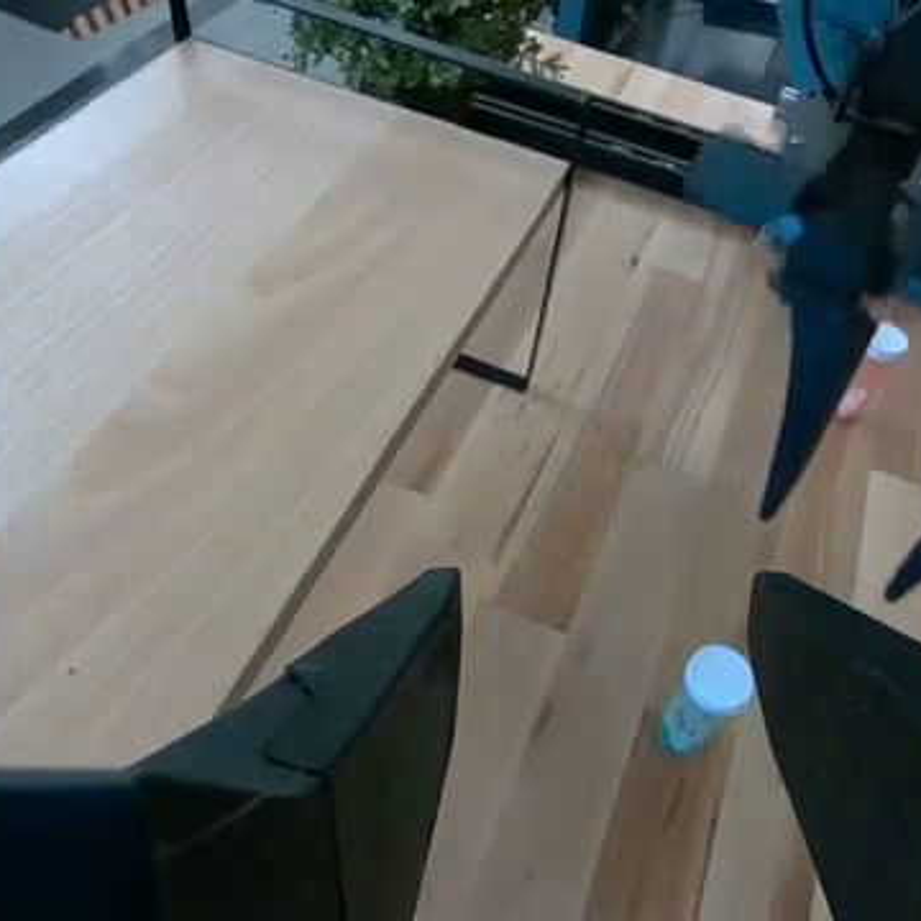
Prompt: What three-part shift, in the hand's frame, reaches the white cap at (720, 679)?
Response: Relative to the gripper's fingertips, the white cap at (720, 679) is positioned 2.3 in to the right, 5.2 in down and 7.0 in forward.

